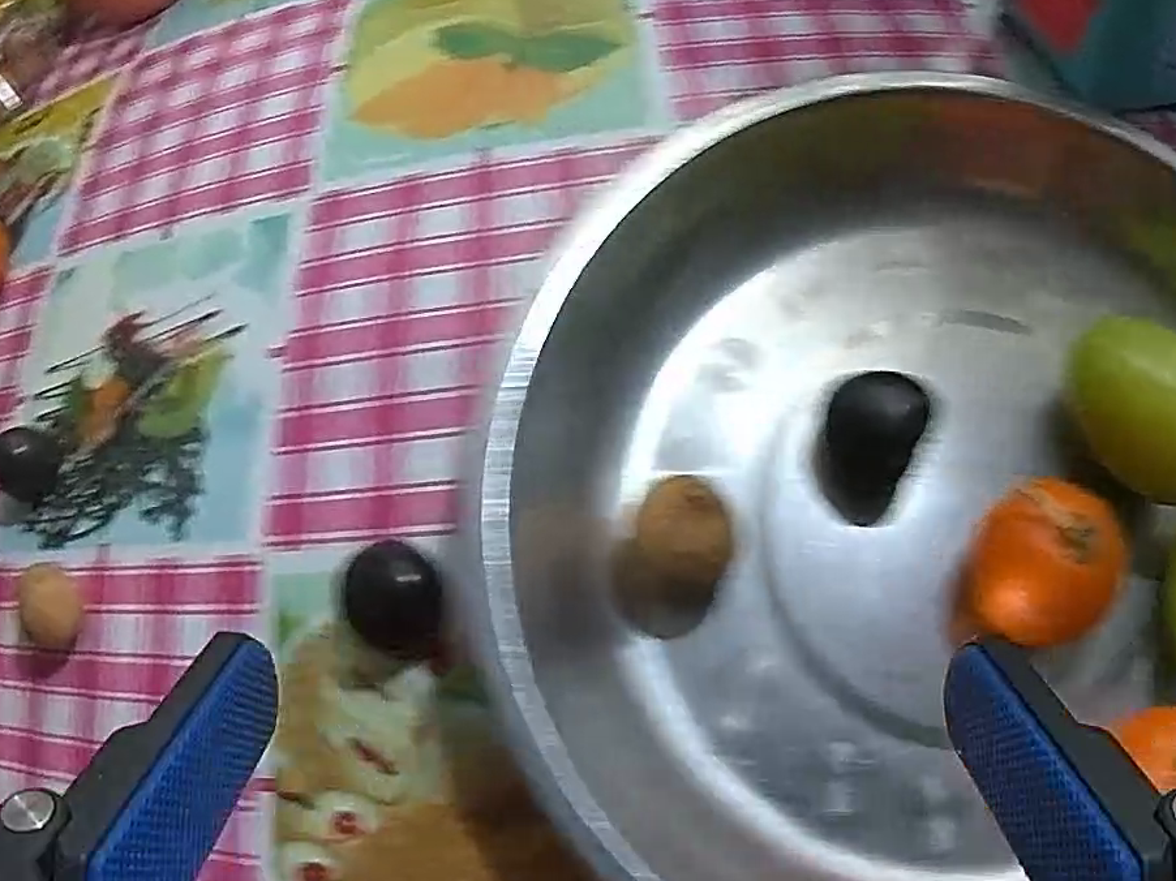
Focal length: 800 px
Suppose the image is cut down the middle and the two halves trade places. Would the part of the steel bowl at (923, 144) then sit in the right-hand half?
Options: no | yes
no

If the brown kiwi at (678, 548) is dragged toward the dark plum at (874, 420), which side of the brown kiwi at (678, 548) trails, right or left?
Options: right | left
left

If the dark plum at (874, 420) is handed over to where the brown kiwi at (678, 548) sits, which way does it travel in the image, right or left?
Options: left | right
left

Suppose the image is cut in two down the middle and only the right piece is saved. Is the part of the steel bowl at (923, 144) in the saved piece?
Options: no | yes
yes

